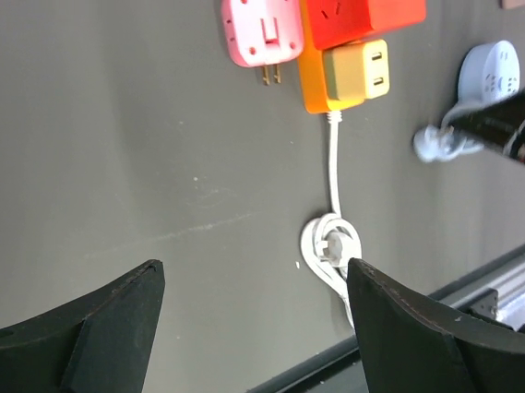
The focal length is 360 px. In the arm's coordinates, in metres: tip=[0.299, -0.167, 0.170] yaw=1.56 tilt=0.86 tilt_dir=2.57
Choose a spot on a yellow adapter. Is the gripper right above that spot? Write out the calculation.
Yellow adapter: pixel (356, 68)
Going straight down, the gripper lands at: (151, 218)
Gap right in the image ≈ 0.139 m
Gap up in the image ≈ 0.111 m
Image right, in the arm's axes = (cos(yaw), sin(yaw)) = (cos(1.56), sin(1.56)) = (0.011, 1.000)
Image up, in the arm's axes = (-sin(yaw), cos(yaw)) = (-1.000, 0.011)
Move = gap right × image right + gap up × image up = 0.139 × (0.011, 1.000) + 0.111 × (-1.000, 0.011) = (-0.109, 0.140) m
Target = tip + move = (0.299, -0.167) + (-0.109, 0.140) = (0.190, -0.027) m
Length of the move = √((-0.109)² + 0.140²) = 0.177 m
Lined up (within 0.02 m)? 0.177 ≥ 0.02, so no
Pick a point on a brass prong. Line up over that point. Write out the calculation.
Brass prong: pixel (264, 68)
Going straight down, the gripper lands at: (151, 218)
Gap right in the image ≈ 0.099 m
Gap up in the image ≈ 0.119 m
Image right, in the arm's axes = (cos(yaw), sin(yaw)) = (cos(1.56), sin(1.56)) = (0.011, 1.000)
Image up, in the arm's axes = (-sin(yaw), cos(yaw)) = (-1.000, 0.011)
Move = gap right × image right + gap up × image up = 0.099 × (0.011, 1.000) + 0.119 × (-1.000, 0.011) = (-0.118, 0.100) m
Target = tip + move = (0.299, -0.167) + (-0.118, 0.100) = (0.181, -0.067) m
Length of the move = √((-0.118)² + 0.100²) = 0.155 m
Lined up to begin with (within 0.02 m)? 0.155 ≥ 0.02, so no
